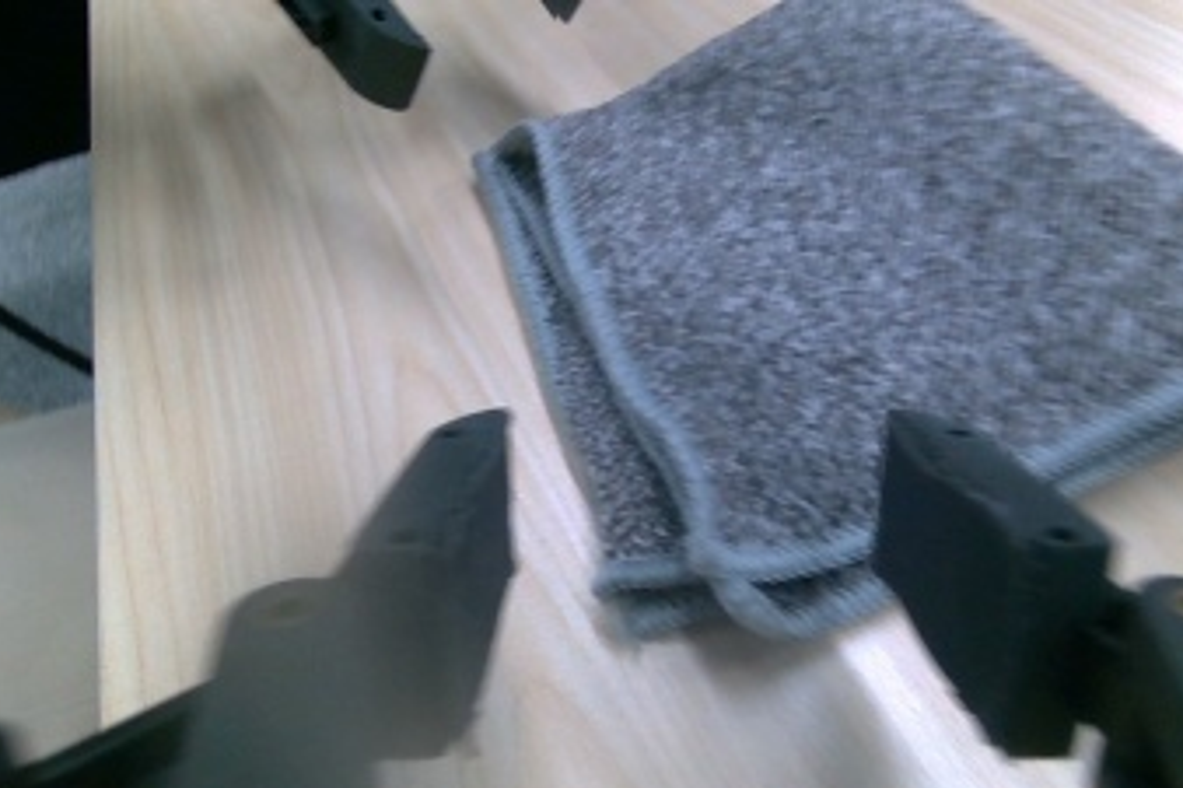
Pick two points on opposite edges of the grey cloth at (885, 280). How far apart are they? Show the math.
True size ≈ 13.3 cm
Endpoints: (564, 432), (1166, 148)
Apparent size = √((1166 − 564)² + (432 − 148)²) = 666 px
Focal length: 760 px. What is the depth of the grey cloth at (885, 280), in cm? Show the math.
Depth = focal length × true size / apparent size = 760 × 13.3 / 666 = 15.2 cm
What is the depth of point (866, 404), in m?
0.137
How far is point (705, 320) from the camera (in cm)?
15.6
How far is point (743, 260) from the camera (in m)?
0.164
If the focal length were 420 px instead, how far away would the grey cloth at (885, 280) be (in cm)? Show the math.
Depth = focal length × true size / apparent size = 420 × 13.3 / 666 = 8.4 cm
